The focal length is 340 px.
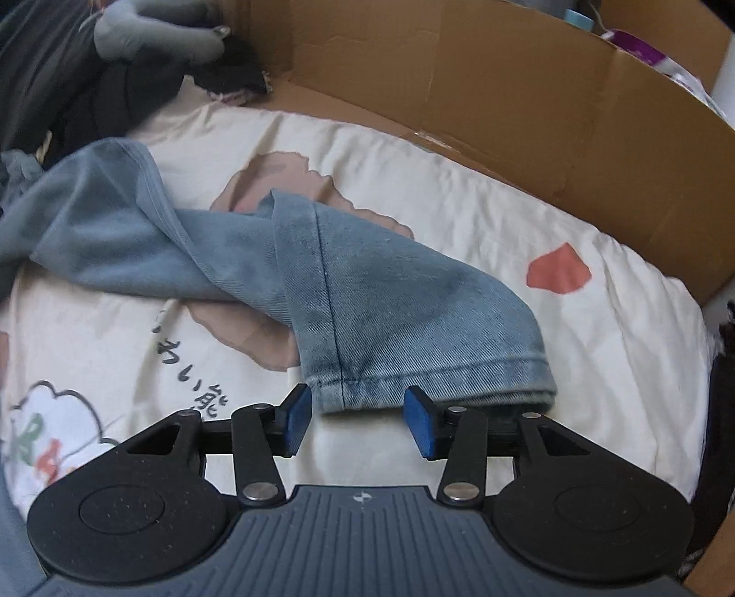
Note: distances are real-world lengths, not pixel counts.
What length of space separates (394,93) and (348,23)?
0.466ft

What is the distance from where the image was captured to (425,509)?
2.05 inches

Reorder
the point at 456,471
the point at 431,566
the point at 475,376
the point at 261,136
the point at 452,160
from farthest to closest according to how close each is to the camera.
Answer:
the point at 452,160 → the point at 261,136 → the point at 475,376 → the point at 456,471 → the point at 431,566

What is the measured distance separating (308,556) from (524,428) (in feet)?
0.206

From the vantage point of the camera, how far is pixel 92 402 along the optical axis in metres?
0.179

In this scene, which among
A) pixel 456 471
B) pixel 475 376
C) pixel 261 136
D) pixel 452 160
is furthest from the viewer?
pixel 452 160

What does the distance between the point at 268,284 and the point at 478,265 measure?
0.554 feet

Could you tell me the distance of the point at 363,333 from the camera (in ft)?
0.629

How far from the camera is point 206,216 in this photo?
9.58 inches

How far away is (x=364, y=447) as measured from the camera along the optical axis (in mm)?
186

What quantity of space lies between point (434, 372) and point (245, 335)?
0.124 meters

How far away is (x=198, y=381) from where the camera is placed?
200mm

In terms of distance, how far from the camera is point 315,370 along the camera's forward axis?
0.193 meters

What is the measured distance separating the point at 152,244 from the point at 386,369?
215 mm

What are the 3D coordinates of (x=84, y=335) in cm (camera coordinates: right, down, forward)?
(-22.3, 2.0, 20.5)

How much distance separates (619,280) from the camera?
0.266 meters

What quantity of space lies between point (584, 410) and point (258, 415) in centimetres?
22.5

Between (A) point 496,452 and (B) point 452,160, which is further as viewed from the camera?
(B) point 452,160

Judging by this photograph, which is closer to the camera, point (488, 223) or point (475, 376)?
point (475, 376)

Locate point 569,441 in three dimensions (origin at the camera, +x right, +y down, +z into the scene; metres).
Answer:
(0.052, 0.033, 0.070)

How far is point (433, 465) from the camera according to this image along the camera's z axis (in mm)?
181

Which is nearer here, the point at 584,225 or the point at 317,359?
the point at 317,359

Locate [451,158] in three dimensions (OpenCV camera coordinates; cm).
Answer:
(11.0, -19.1, 39.1)
